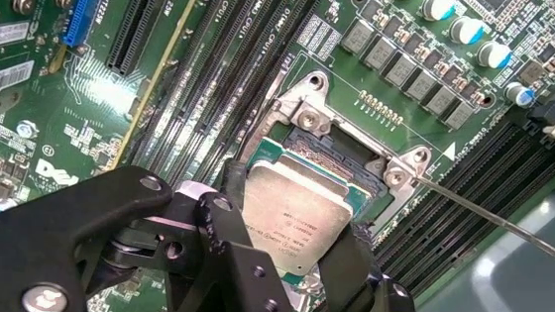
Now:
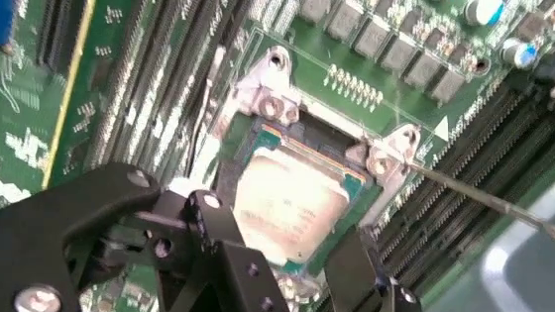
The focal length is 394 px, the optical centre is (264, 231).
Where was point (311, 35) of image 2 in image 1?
[349, 62]
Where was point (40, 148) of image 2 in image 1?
[94, 138]
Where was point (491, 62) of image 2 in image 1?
[496, 98]
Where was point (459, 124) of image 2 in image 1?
[464, 147]
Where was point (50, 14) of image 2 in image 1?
[127, 25]
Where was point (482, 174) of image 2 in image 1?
[479, 192]
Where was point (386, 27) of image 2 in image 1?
[413, 61]
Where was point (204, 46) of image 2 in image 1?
[255, 62]
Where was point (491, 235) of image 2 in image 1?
[483, 245]
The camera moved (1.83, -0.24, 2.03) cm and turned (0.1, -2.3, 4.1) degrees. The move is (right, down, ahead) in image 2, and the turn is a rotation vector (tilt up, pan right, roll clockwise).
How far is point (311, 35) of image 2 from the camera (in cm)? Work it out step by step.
In image 1: (349, 62)
Lens distortion: small
Corrected for the turn = (349, 62) rotated by (-0.1, 2.3, -4.1) degrees = (353, 55)
Disparity in x = 353 - 311 = 42 px
Pixels from centre = 353 - 264 = 89 px
Depth = (focal length · move right - pixels from centre · move ahead) / disparity = (394 · 1.83 - 89 · 2.03) / 42 = (721.02 - 180.67) / 42 = 540.35 / 42 = 12.9 cm
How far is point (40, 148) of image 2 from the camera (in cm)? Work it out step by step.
In image 1: (94, 138)
Lens distortion: small
Corrected for the turn = (94, 138) rotated by (-0.1, 2.3, -4.1) degrees = (106, 152)
Disparity in x = 106 - 40 = 66 px
Pixels from centre = 106 - 264 = -158 px
Depth = (focal length · move right - pixels from centre · move ahead) / disparity = (394 · 1.83 - (-158) · 2.03) / 66 = (721.02 - (-320.74)) / 66 = 1041.76 / 66 = 15.8 cm
